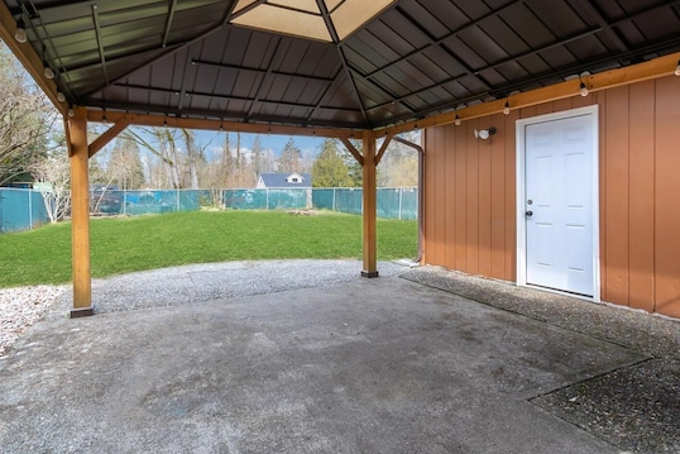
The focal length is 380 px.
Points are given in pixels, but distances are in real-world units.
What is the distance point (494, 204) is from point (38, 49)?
541 centimetres

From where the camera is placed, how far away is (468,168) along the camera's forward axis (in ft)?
19.6

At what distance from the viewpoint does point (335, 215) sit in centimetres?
1661

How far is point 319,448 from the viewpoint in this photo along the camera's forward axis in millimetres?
1961

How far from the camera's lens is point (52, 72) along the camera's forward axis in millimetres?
2978

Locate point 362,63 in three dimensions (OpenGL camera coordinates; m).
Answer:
(0.27, 2.01, -4.61)

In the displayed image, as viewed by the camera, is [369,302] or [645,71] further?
[369,302]

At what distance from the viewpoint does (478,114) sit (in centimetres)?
475

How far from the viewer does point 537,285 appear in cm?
517

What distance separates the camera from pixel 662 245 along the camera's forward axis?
154 inches

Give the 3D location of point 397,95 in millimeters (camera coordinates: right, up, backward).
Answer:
(767, 1771, -5085)

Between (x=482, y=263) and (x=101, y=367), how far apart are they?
16.4ft

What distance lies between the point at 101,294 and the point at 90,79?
279cm

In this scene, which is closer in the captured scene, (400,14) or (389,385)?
(389,385)

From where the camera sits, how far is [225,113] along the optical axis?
5000 mm

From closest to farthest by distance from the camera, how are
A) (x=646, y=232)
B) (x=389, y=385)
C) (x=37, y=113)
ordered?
(x=389, y=385) → (x=646, y=232) → (x=37, y=113)

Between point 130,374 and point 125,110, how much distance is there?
10.3ft

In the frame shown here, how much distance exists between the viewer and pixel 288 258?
7916mm

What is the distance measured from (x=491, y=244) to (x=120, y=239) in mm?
9262

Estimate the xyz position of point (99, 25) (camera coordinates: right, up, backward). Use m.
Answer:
(-1.81, 1.51, -2.74)

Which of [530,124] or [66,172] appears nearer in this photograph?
[530,124]

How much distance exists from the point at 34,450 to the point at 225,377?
1.08 m

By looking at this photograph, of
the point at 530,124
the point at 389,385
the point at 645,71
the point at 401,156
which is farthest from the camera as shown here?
the point at 401,156
